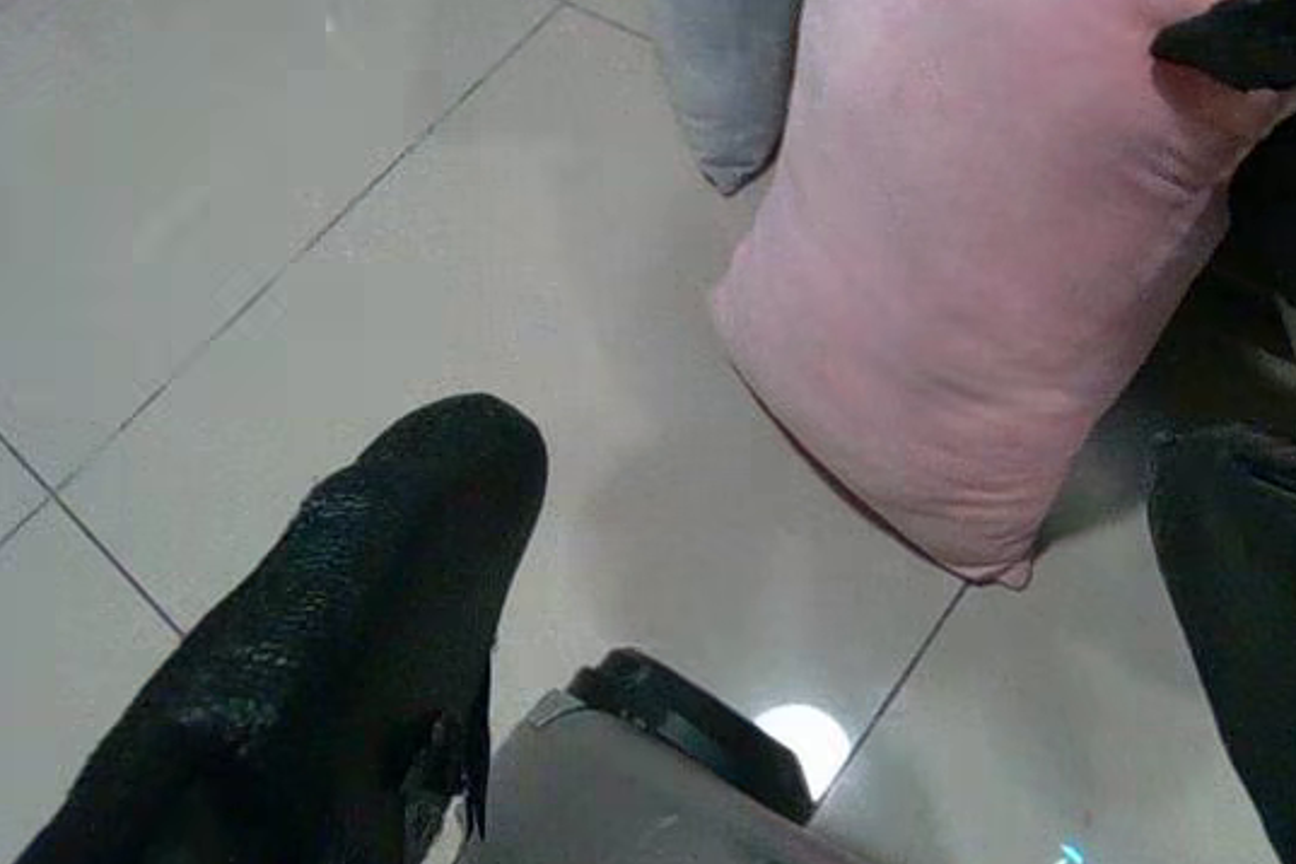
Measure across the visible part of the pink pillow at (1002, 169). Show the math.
Physical size ≈ 21.3 cm
Opposite edges: (800, 59), (1194, 274)
Size in the image = √((1194 - 800)² + (274 - 59)²) = 449 px
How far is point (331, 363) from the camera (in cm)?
73.0
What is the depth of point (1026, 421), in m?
0.481
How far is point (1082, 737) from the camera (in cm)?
55.6
